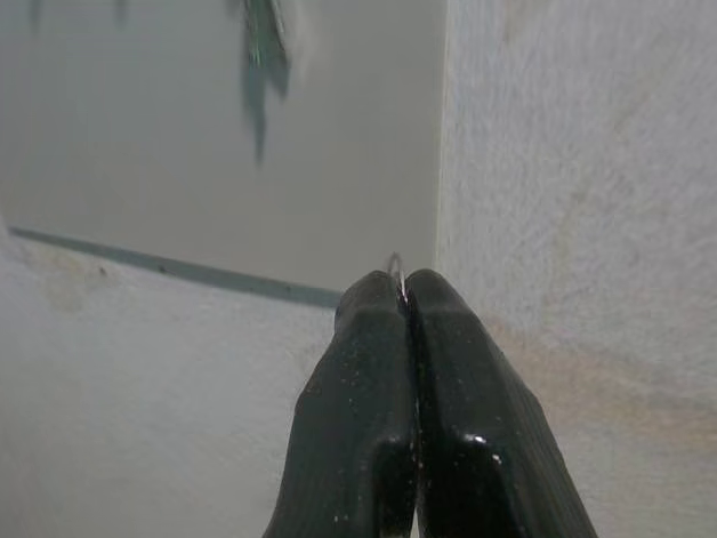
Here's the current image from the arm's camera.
Answer this for the image: the spot at pixel (171,518) closer to the camera than the spot at pixel (135,162)? True or false?
False.
Which is the closer of the two, the spot at pixel (315,334) or the spot at pixel (641,51)?
The spot at pixel (641,51).
Is it the case that the spot at pixel (134,372) is closer to the camera than the spot at pixel (10,326)? True or false?
True.
